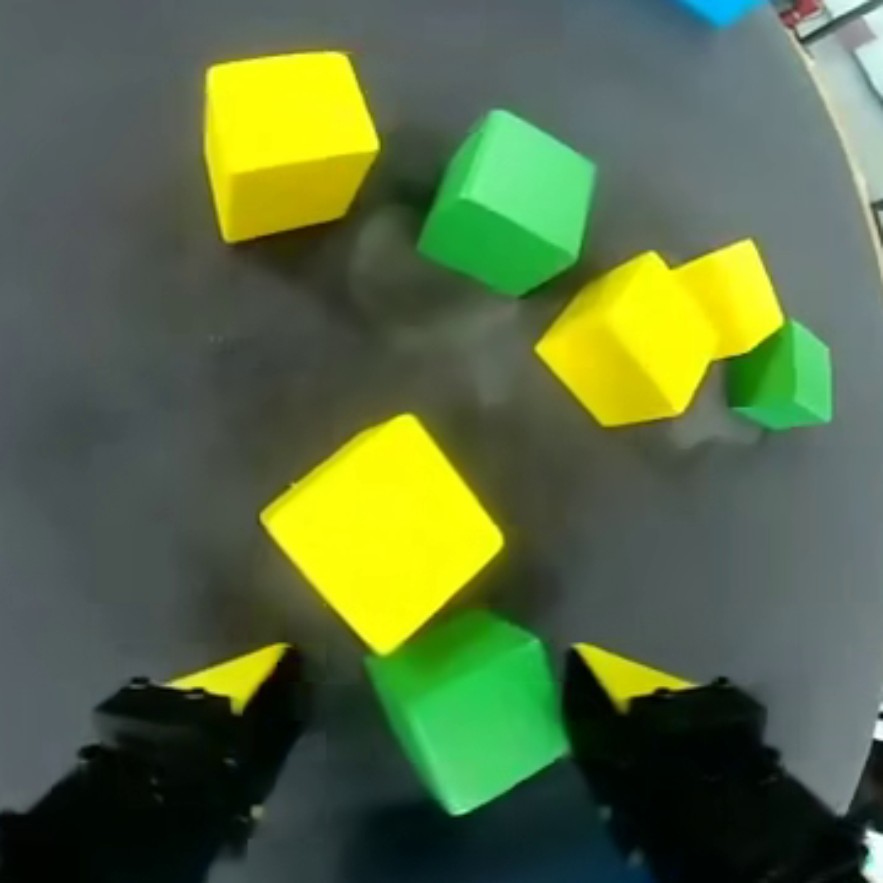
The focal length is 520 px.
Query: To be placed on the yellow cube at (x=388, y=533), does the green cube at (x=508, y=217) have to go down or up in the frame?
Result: down
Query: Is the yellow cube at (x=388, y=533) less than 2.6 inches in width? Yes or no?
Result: yes
